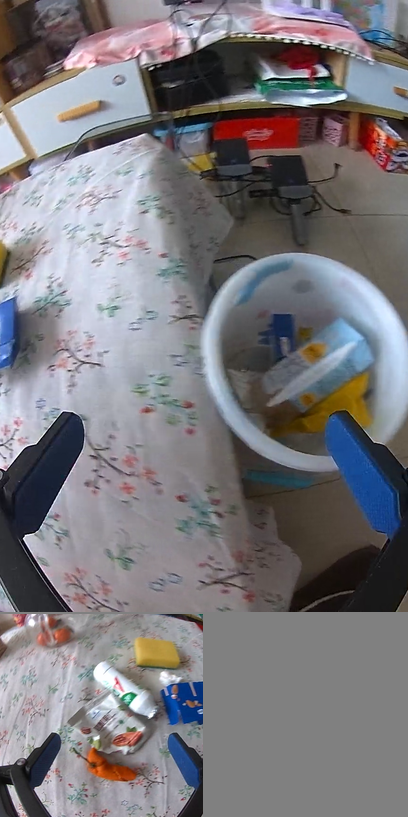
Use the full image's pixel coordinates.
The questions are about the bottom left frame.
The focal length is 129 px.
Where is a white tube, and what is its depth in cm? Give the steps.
Location: (124, 688)
Edge pixels: (95, 667), (156, 712)
Apparent span = √((156 - 95)² + (712 - 667)²) = 76 px
Actual span ≈ 11.6 cm
Depth = focal length × actual span / apparent span = 129 × 11.6 / 76 = 19.7 cm
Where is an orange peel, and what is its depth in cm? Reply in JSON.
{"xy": [110, 769], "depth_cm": 14.9}
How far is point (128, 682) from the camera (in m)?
0.184
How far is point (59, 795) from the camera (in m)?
0.136
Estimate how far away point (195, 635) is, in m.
0.305
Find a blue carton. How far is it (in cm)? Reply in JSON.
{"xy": [187, 702], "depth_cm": 18.7}
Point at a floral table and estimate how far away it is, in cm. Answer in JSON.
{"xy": [14, 696], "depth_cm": 20.0}
